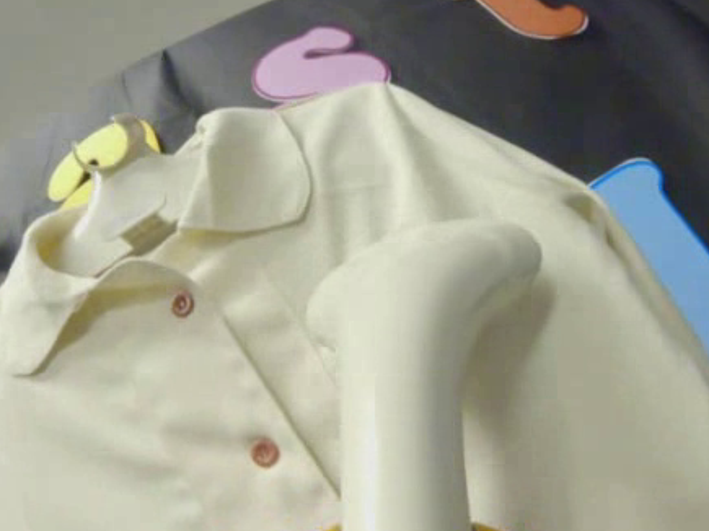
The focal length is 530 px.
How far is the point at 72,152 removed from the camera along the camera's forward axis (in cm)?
76.8

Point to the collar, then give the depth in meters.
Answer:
(222, 176), 0.296 meters

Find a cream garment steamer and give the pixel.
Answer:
(409, 414)

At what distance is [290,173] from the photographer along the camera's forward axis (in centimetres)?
30.6

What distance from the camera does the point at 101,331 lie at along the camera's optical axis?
10.54 inches

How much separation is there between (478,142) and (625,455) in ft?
0.70

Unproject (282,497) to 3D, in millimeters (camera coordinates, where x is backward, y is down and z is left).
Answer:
(-210, 114, 33)

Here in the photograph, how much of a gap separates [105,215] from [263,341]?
162mm

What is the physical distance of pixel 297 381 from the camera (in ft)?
0.79

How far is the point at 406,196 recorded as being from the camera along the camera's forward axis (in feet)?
0.94

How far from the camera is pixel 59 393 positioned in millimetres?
255

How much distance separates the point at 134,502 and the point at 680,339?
0.900ft

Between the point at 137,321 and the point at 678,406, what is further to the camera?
the point at 137,321

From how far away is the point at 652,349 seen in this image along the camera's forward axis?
20.7cm

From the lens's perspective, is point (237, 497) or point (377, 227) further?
point (377, 227)

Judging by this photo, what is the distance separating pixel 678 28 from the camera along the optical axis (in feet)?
2.30

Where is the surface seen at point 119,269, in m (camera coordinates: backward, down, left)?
(-0.266, 0.001, 0.125)

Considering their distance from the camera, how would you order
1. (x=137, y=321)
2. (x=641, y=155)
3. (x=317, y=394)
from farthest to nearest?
(x=641, y=155)
(x=137, y=321)
(x=317, y=394)

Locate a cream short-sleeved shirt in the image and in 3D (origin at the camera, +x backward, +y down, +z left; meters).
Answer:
[140,461], at (-0.229, 0.106, 0.107)

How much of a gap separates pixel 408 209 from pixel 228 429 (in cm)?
15.6
